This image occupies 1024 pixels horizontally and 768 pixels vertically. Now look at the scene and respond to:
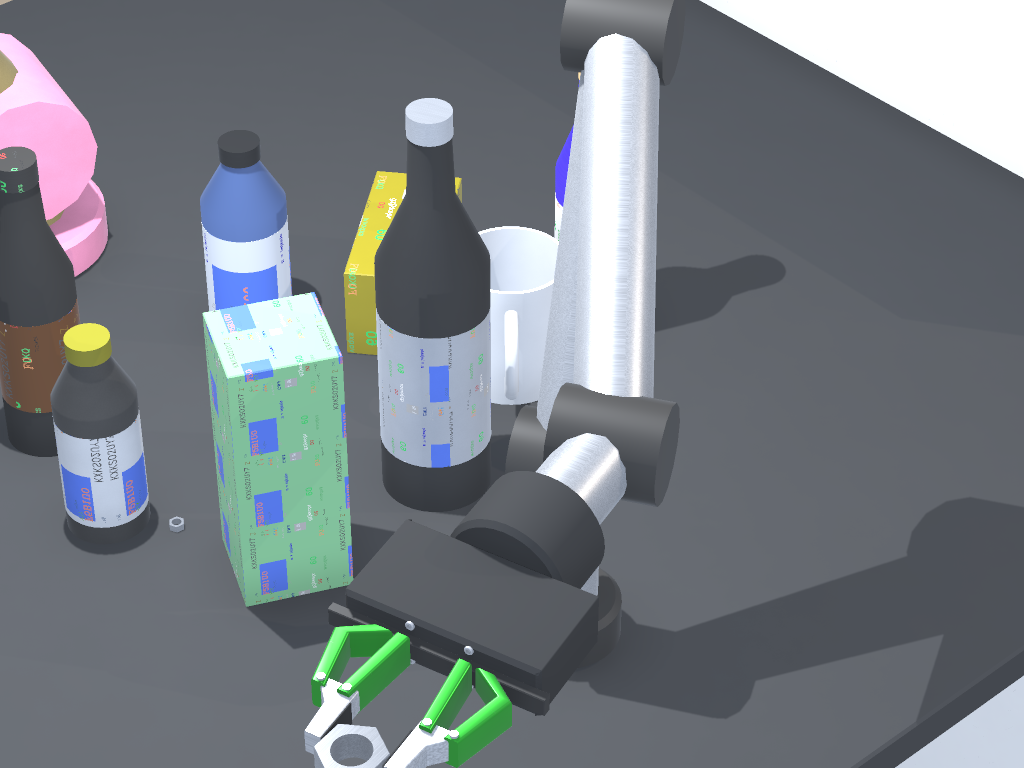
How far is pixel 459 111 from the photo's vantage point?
7.333 feet

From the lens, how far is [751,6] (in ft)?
7.63

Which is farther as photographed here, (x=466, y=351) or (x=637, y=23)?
(x=466, y=351)

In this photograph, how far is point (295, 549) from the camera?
5.735 feet

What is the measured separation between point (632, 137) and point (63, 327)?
488 millimetres

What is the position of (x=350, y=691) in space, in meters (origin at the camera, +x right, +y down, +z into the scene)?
(-0.079, 0.150, 1.306)

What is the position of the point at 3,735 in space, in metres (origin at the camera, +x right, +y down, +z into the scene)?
(-0.317, 0.219, 1.675)

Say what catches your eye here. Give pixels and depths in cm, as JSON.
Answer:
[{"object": "bottle", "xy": [99, 441], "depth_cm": 175.8}]

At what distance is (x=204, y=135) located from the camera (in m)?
2.21

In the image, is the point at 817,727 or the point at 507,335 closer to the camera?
the point at 817,727

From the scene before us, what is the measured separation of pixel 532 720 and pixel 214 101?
0.76 metres

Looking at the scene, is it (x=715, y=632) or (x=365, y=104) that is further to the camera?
(x=365, y=104)

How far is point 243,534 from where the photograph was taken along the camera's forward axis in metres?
1.73

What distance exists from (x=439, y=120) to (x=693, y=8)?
0.74 meters

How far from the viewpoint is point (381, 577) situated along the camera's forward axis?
135.7 cm

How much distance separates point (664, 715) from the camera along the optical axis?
1.69 meters

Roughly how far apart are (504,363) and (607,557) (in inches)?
7.14

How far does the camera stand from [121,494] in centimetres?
179.2
